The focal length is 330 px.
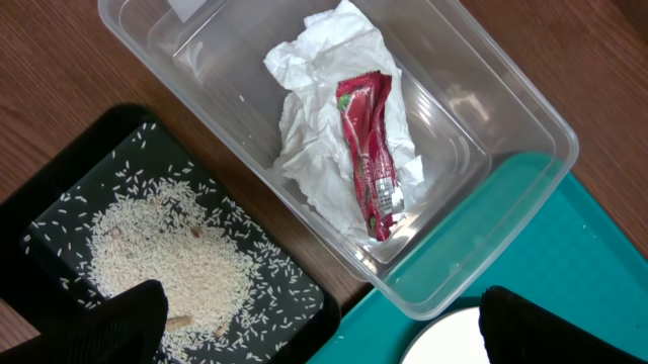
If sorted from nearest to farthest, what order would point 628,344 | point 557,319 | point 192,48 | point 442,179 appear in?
point 557,319
point 192,48
point 442,179
point 628,344

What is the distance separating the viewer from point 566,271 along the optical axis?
356 millimetres

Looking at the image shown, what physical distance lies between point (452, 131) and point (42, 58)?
396 mm

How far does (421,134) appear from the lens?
334 mm

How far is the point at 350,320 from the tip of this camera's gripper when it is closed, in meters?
0.256

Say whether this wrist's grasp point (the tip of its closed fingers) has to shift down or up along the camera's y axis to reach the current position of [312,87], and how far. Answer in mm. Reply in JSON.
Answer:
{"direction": "up", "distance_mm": 118}

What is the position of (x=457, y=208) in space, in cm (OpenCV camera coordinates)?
(13.3, 2.6, 33.3)

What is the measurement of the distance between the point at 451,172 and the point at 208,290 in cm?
26.7

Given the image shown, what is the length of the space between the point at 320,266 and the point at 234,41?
23.4cm

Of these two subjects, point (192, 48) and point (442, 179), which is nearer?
point (192, 48)

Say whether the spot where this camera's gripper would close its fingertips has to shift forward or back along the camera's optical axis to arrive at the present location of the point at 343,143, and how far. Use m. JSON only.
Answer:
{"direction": "forward", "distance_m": 0.179}

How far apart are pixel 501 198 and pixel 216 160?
281 mm

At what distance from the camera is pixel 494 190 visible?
0.327 metres

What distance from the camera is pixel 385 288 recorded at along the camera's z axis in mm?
241

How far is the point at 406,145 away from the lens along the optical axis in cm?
29.6

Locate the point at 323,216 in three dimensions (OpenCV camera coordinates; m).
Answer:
(-0.002, 0.029, 0.282)

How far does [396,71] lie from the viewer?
0.289 m

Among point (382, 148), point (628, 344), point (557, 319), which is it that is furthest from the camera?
point (628, 344)

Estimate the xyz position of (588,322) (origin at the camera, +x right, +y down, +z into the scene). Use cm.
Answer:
(29.1, 15.4, 36.0)

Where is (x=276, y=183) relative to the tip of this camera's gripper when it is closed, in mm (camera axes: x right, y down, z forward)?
(-38, -34, 169)

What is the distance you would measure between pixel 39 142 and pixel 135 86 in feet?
0.323

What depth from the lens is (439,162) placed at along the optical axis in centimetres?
33.6

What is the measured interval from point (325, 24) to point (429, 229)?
22.3 centimetres

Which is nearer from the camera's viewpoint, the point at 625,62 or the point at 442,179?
the point at 442,179

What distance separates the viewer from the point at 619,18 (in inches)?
14.43

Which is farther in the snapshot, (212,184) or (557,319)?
(212,184)

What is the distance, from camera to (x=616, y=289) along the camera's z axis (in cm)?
36.3
